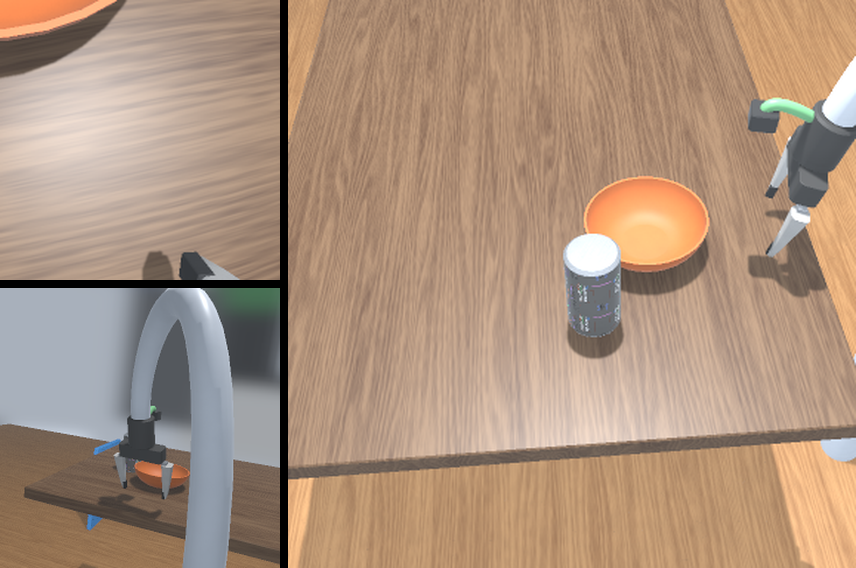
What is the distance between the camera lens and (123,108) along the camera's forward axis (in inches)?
8.15

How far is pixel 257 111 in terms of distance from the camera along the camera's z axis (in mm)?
225

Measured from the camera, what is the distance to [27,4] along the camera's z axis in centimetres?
18.5

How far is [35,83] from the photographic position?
19.7 centimetres

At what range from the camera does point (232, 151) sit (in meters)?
0.220

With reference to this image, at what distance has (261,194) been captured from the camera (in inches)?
8.78

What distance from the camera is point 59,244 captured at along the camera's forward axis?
0.640 feet

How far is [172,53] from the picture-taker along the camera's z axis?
0.707 feet
